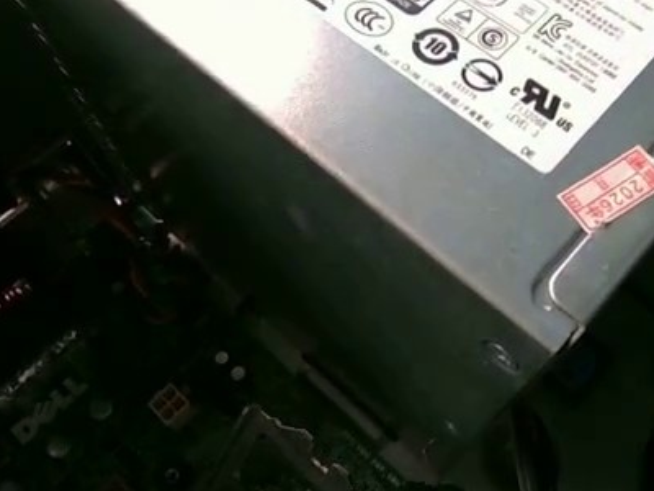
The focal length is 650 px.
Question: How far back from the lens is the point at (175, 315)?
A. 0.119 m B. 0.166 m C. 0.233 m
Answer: C.

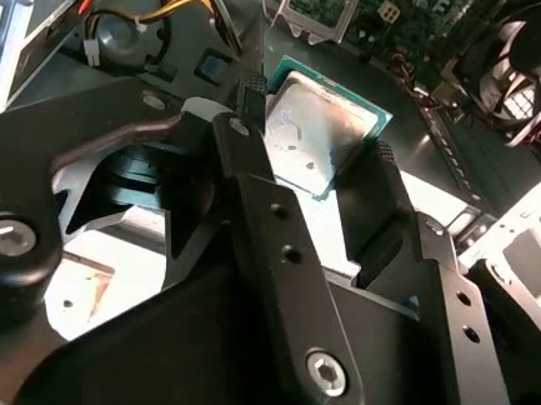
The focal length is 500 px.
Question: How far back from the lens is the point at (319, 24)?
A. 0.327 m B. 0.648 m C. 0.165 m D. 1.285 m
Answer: A.

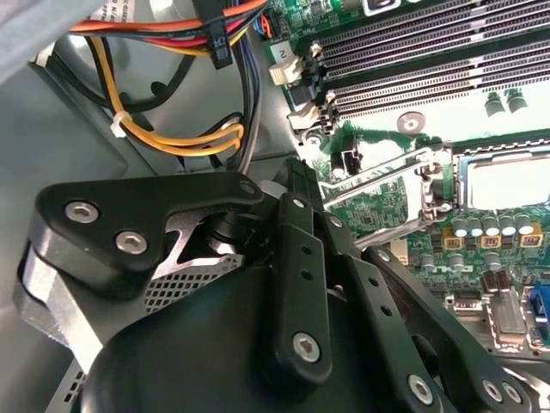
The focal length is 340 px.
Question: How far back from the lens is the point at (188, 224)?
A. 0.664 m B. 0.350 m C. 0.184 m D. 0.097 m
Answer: D.

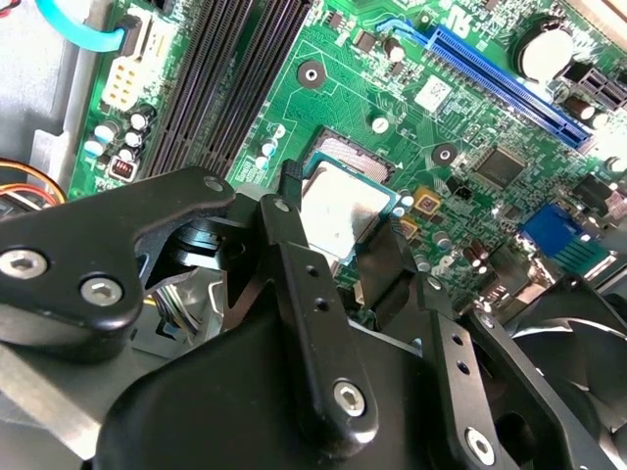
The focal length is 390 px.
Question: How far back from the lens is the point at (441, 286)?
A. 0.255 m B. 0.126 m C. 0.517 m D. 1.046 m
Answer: B.

